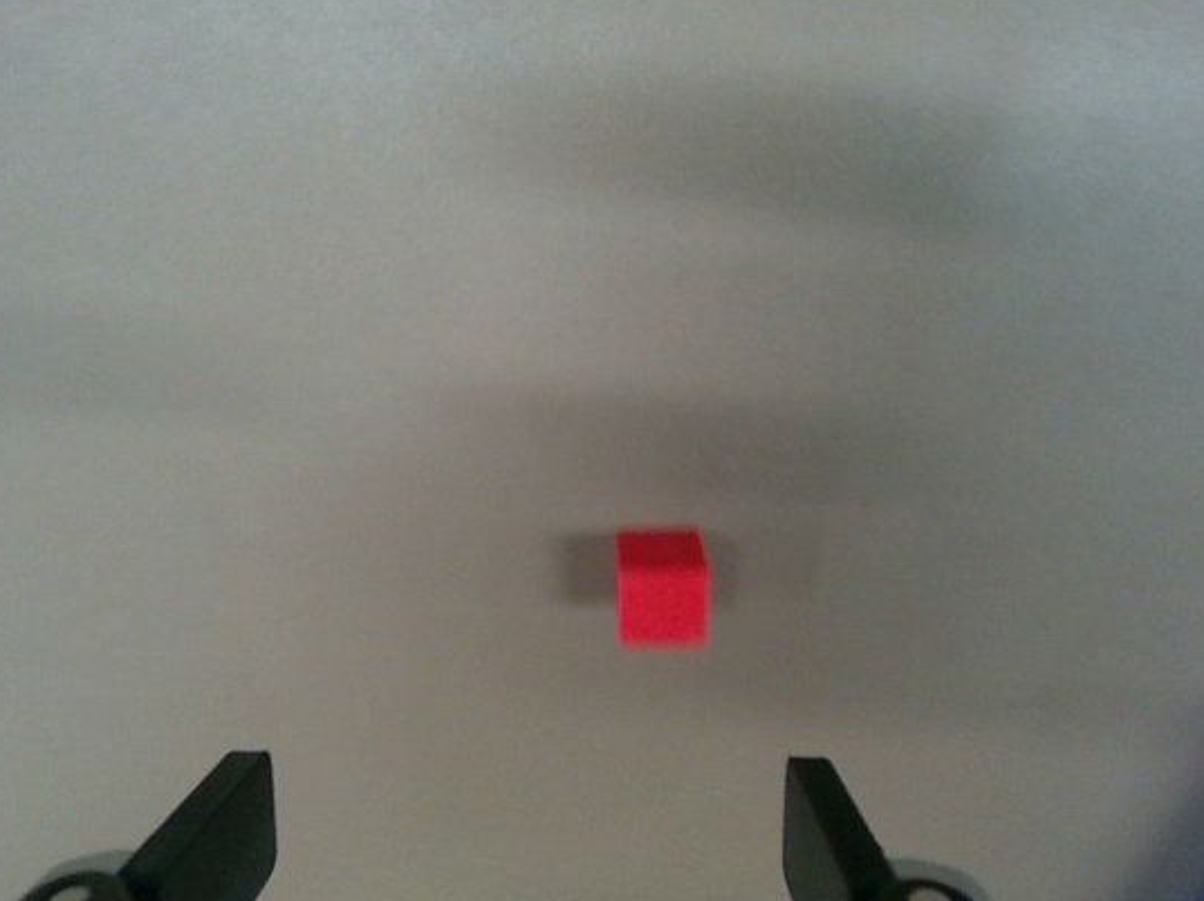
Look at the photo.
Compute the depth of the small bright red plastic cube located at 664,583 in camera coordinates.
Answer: Somewhere near 32.9 cm.
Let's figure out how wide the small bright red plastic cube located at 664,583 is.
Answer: It's about 3.4 cm across.
